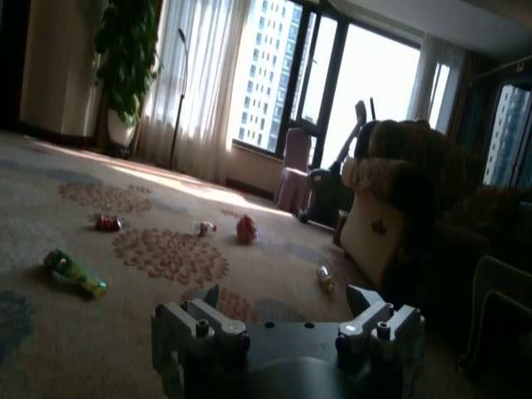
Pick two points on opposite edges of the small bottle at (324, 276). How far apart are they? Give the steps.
Real size ≈ 16.5 cm
Edges: (321, 266), (330, 292)
Apparent size = sqrt((330 - 321)^2 + (292 - 266)^2) = 28 px
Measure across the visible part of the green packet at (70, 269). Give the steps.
Real size ≈ 24.5 cm
Edges: (46, 256), (106, 289)
Apparent size = sqrt((106 - 46)^2 + (289 - 256)^2) = 68 px
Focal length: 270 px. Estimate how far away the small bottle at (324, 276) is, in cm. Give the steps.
Depth = focal length * real size / apparent size = 270 * 16.5 / 28 = 159.1 cm
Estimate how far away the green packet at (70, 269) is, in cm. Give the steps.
Depth = focal length * real size / apparent size = 270 * 24.5 / 68 = 97.3 cm
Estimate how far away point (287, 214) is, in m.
3.342
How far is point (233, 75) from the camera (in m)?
3.872
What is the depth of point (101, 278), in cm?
99.4
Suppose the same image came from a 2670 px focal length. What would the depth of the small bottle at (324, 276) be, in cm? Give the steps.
Depth = focal length * real size / apparent size = 2670 * 16.5 / 28 = 1573.4 cm
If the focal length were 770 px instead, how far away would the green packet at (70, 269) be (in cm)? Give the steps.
Depth = focal length * real size / apparent size = 770 * 24.5 / 68 = 277.4 cm
